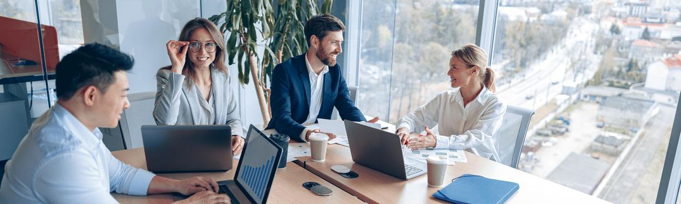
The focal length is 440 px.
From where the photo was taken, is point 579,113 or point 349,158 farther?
point 579,113

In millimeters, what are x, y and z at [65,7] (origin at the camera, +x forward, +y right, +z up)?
(3010, -1904, 652)

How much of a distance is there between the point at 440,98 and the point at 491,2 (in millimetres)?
974

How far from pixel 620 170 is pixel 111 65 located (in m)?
2.69

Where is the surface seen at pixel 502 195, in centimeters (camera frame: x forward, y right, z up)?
(147, 55, -32)

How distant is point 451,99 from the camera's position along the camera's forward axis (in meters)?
2.35

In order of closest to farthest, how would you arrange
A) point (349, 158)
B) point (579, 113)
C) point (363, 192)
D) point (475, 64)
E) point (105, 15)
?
point (363, 192) → point (349, 158) → point (475, 64) → point (579, 113) → point (105, 15)

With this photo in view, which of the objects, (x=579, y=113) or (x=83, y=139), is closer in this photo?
(x=83, y=139)

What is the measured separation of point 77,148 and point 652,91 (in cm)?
266

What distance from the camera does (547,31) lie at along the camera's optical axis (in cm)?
278

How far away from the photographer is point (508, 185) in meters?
1.56

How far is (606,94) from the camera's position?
2553 mm

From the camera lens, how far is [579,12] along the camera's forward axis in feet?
8.54

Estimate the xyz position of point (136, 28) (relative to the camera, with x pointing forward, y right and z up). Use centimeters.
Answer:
(340, -159, 58)

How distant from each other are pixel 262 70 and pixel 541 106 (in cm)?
209

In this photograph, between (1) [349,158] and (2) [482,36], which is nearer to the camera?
(1) [349,158]

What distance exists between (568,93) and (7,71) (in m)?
3.52

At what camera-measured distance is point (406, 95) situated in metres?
3.73

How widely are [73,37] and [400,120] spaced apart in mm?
2404

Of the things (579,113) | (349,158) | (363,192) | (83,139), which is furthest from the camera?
(579,113)

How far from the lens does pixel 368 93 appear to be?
13.4 feet

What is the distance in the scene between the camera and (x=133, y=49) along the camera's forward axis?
3.42m

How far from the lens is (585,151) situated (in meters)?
2.69
